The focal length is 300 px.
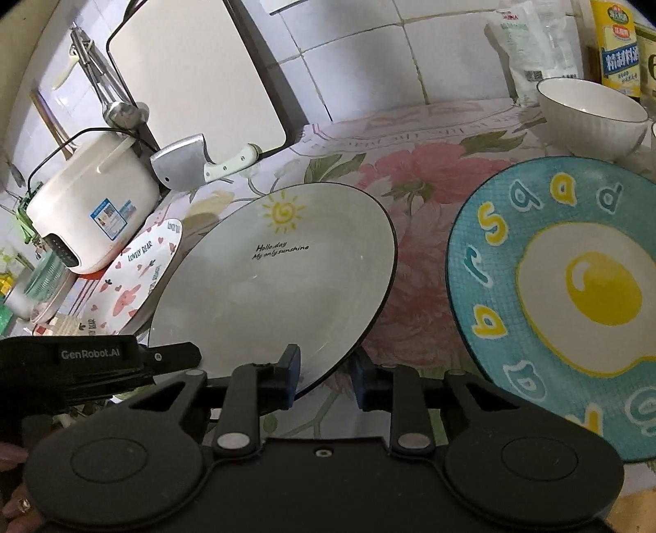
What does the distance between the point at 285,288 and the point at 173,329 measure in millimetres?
92

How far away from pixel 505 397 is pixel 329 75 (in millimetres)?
456

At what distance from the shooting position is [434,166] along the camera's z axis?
0.262m

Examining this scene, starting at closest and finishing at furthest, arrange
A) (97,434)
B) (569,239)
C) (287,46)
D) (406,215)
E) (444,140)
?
(97,434) < (569,239) < (406,215) < (444,140) < (287,46)

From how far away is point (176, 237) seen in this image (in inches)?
13.94

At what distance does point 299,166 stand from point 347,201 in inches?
7.81

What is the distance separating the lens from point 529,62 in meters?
0.228

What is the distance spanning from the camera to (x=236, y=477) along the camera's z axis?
1.86 inches

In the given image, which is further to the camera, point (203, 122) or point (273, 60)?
point (203, 122)

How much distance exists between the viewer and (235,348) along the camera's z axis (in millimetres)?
192

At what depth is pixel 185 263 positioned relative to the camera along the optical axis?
0.800 ft

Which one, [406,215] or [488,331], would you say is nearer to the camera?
[488,331]

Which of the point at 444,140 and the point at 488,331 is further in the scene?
the point at 444,140

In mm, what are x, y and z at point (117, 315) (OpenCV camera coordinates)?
(-262, 39, 329)

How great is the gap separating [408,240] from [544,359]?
128 millimetres

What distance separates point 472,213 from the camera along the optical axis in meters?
0.166

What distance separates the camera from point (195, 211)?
0.425 meters

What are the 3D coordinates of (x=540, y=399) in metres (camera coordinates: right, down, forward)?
(0.093, 0.049, 0.100)

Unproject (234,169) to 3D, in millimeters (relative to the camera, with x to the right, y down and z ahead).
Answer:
(-138, -182, 446)

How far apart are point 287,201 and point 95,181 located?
42.0 centimetres

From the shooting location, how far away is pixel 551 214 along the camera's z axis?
0.164 meters

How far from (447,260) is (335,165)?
0.747 feet

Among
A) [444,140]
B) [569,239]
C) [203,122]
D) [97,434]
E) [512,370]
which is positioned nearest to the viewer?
[97,434]
